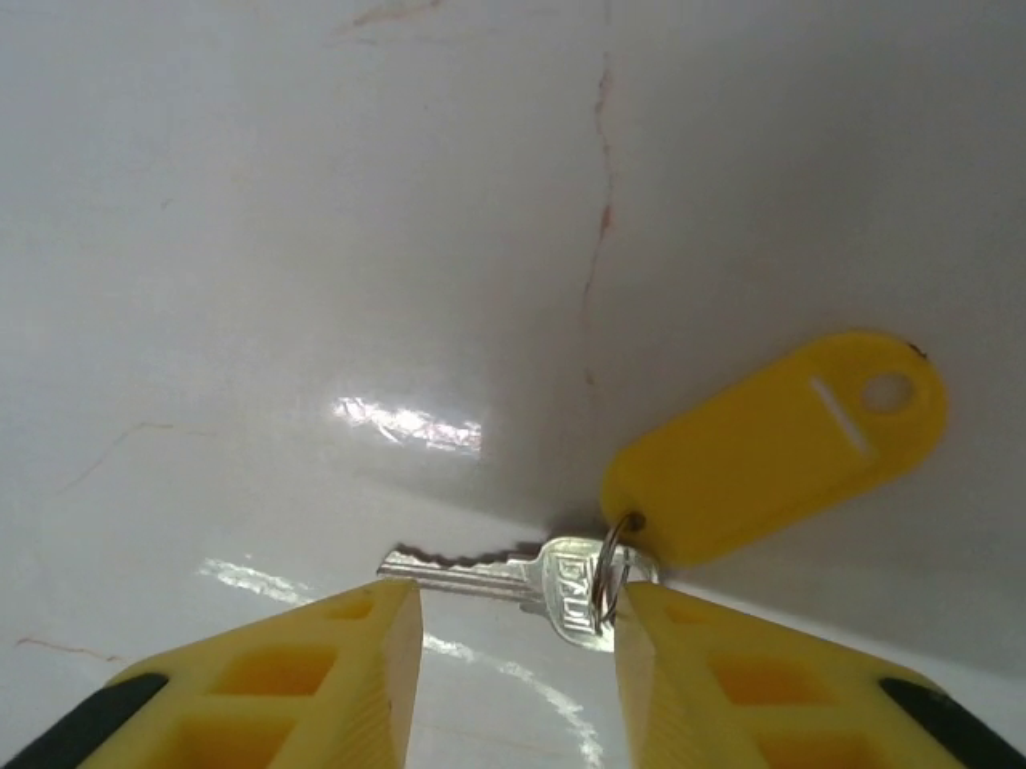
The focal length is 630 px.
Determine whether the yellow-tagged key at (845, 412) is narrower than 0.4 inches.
no

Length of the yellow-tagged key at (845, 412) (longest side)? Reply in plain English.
I make the yellow-tagged key at (845, 412) about 1.7 inches.

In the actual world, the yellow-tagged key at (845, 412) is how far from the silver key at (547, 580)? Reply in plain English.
About 2.1 inches, straight-line.

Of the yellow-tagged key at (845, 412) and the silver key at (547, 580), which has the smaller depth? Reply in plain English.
The yellow-tagged key is closest.

